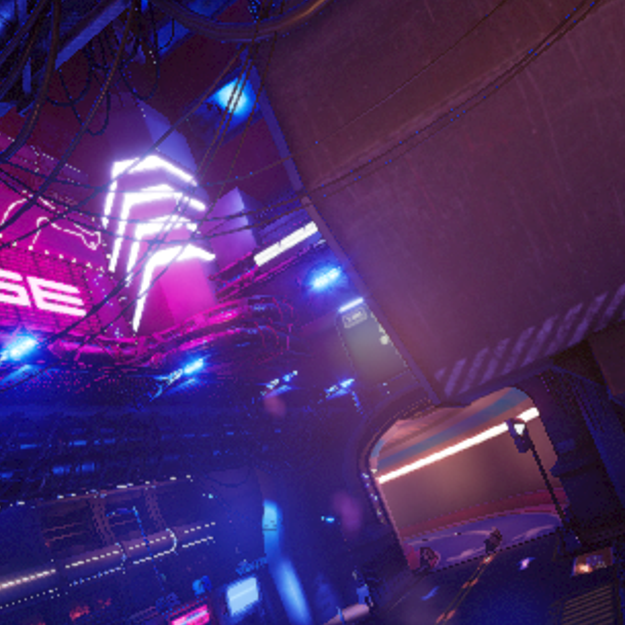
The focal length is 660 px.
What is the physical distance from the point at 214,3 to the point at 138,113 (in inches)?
615

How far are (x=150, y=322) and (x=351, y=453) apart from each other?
57.8ft

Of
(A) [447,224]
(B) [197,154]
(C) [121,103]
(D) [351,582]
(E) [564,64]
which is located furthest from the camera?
(B) [197,154]

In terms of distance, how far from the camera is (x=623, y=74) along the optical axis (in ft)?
31.6

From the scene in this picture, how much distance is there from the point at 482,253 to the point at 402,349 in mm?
2157

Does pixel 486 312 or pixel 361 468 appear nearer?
pixel 486 312

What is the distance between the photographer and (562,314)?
38.0 feet

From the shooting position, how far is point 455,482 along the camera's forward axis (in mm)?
73395

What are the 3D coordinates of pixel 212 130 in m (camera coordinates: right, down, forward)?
(-8.86, -15.14, 62.02)

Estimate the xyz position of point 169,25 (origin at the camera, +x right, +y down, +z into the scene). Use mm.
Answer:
(-12925, -24633, 65341)

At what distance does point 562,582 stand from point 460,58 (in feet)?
79.0

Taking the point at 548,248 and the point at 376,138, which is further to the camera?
the point at 548,248

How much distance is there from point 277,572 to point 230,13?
47.9m

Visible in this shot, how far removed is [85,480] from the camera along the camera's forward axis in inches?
899

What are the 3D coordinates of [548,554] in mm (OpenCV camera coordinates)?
(12953, 13328, 34163)

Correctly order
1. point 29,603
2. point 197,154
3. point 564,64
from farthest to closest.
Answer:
1. point 197,154
2. point 29,603
3. point 564,64

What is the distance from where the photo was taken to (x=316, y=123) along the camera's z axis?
1064 cm

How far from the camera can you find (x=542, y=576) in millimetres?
29197

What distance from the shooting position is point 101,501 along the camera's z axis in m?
37.2

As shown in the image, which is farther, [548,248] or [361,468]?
[361,468]

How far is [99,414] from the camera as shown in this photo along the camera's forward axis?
21692 millimetres

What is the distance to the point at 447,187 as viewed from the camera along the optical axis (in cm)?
1047

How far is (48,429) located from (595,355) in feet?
55.3
